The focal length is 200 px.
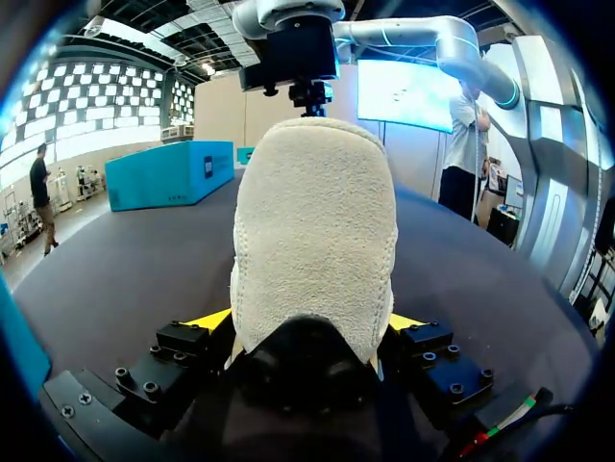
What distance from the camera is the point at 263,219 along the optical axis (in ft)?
0.236

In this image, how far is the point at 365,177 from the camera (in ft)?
0.224

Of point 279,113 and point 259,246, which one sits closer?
point 259,246

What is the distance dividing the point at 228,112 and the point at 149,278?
100.33 inches

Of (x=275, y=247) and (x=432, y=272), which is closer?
(x=275, y=247)

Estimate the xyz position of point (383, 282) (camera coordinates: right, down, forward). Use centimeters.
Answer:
(2.9, 1.8, 7.1)

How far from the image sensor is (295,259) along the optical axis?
0.070m

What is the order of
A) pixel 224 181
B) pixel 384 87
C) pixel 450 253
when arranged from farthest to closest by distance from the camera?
pixel 384 87, pixel 224 181, pixel 450 253

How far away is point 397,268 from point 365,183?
167 millimetres

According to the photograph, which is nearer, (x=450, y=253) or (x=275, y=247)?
(x=275, y=247)

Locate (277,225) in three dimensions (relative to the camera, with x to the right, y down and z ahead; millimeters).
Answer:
(-10, -4, 71)

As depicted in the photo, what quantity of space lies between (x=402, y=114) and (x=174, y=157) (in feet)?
5.925

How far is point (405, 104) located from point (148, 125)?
5455 mm

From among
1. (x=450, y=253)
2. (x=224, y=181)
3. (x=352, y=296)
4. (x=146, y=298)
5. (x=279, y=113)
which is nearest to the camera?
(x=352, y=296)

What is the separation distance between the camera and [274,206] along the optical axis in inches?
2.79

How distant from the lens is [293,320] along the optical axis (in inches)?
2.58

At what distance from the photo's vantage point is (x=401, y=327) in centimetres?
8.1

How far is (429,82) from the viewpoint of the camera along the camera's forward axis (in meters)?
1.157

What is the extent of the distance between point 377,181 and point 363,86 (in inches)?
79.97

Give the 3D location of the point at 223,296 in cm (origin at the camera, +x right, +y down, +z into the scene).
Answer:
(-7.0, 5.2, 15.8)

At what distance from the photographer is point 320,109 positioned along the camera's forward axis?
192 mm

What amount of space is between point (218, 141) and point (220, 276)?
0.478 meters

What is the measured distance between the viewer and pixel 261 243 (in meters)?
0.072
